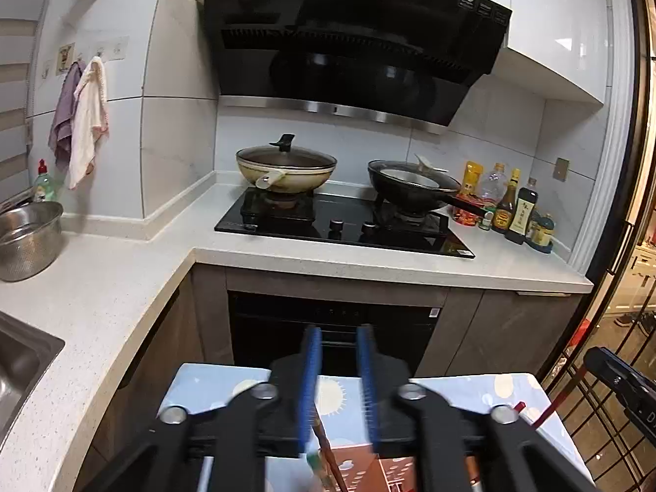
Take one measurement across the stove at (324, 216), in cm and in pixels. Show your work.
Physical span ≈ 71.8 cm
Opposite edges: (231, 207), (450, 230)
Span in pixels = √((450 - 231)² + (230 - 207)²) = 220 px
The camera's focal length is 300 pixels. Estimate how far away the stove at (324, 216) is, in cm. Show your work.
Distance from the camera = focal length × physical span / span in pixels = 300 × 71.8 / 220 = 97.9 cm
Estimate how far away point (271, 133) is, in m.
1.113
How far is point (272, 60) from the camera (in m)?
0.860
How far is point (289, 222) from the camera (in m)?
0.873
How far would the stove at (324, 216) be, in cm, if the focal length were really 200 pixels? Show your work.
Distance from the camera = focal length × physical span / span in pixels = 200 × 71.8 / 220 = 65.3 cm
